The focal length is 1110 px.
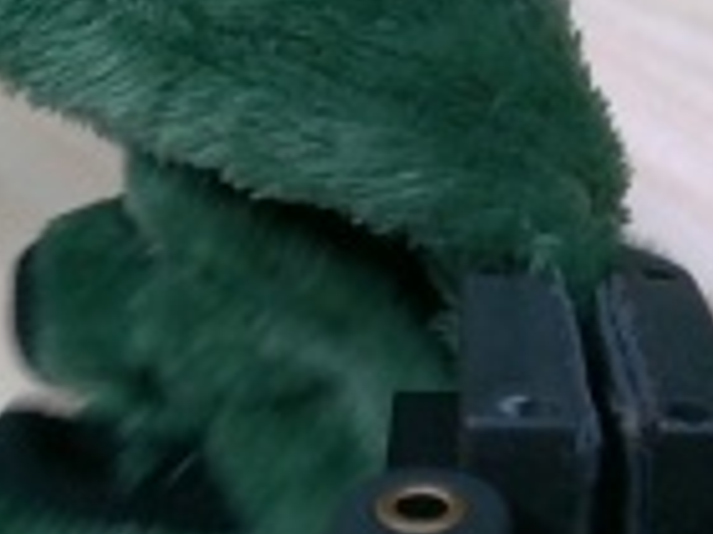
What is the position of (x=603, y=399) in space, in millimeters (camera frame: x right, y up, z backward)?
(19, -10, -83)

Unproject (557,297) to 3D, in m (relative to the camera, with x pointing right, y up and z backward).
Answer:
(0.017, -0.003, -0.092)

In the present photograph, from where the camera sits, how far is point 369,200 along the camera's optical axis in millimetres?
97

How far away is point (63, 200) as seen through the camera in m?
0.286

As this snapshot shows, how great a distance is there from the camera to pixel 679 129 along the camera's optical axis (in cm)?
27.0

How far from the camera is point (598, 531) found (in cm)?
7.8

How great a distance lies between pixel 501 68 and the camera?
0.099 metres

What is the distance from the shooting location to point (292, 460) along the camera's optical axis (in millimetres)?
127

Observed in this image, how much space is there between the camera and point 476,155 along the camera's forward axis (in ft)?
0.320

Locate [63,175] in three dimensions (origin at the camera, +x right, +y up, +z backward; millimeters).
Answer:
(-74, 24, -292)

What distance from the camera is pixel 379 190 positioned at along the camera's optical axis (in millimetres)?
96

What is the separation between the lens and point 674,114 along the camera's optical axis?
27.4 centimetres
